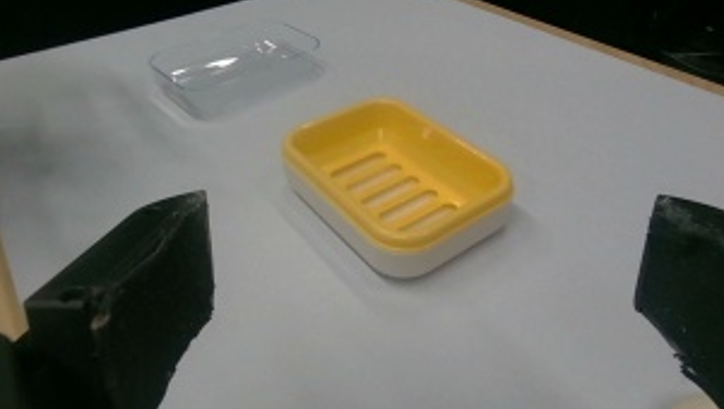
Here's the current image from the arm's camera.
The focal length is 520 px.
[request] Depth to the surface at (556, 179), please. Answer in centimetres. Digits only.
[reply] 34.6
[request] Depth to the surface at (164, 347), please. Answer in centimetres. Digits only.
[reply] 7.2
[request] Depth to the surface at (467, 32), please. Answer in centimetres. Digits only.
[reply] 53.9
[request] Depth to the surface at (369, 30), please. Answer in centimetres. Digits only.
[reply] 55.6
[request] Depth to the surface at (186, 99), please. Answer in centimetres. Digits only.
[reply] 44.9
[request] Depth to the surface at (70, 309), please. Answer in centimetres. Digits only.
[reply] 5.7
